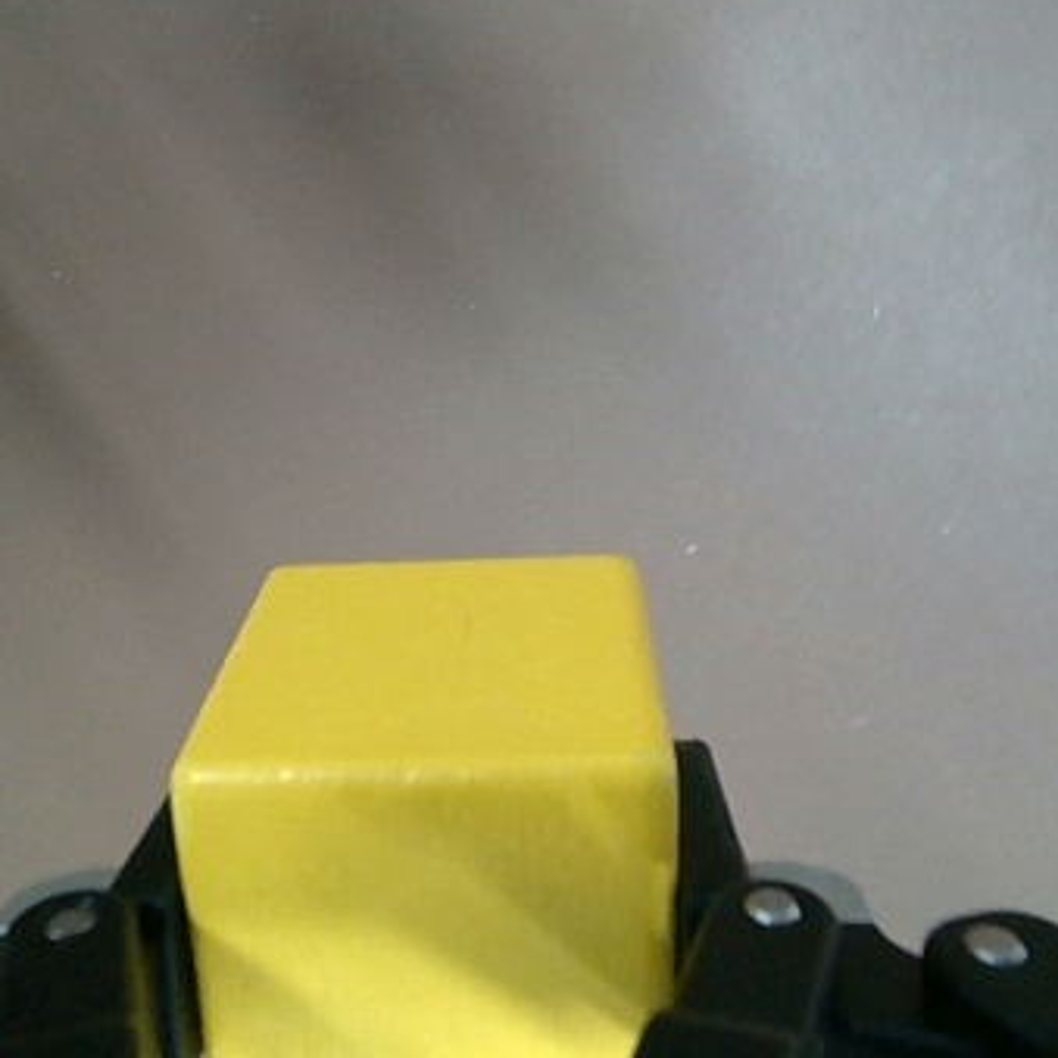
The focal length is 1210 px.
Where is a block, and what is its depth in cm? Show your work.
Pixel: (422, 781)
Opposite edges: (179, 833), (675, 833)
Span in pixels = 675 - 179 = 496 px
Physical span ~ 5.1 cm
Distance = focal length * physical span / span in pixels = 1210 * 5.1 / 496 = 12.4 cm
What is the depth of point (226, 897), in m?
0.123
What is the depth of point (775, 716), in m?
0.443
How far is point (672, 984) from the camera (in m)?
0.125
